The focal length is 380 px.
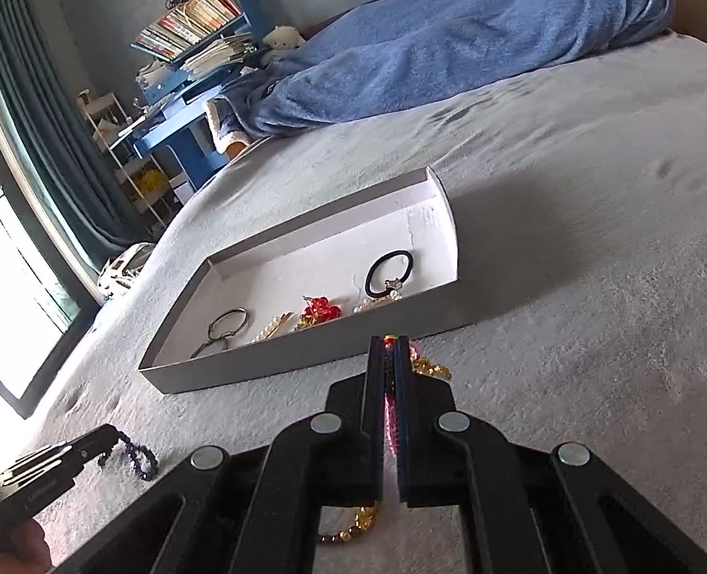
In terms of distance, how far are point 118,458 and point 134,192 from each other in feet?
7.090

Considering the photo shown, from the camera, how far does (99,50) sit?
1648 millimetres

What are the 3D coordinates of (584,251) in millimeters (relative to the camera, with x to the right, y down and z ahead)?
(162, -22, 229)

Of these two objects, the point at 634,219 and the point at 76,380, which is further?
the point at 76,380

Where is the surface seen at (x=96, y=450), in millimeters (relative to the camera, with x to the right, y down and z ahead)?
(-199, 128, 222)

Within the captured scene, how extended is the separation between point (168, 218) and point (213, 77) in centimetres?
115.0

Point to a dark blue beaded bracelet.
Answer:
(135, 454)

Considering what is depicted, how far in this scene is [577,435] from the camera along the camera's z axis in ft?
0.474

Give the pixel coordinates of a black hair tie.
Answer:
(390,273)

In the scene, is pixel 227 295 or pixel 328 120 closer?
pixel 227 295

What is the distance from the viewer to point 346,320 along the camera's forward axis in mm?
238

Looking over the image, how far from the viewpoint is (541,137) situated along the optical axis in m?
0.403

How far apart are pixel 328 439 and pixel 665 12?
106.3 centimetres

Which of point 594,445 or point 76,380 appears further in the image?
point 76,380

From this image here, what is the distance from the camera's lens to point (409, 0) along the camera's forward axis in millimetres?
922

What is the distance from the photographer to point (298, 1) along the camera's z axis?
1.419 metres

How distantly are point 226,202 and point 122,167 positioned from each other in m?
1.679

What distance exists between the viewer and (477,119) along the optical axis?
54.2cm

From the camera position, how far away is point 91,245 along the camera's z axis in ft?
5.542
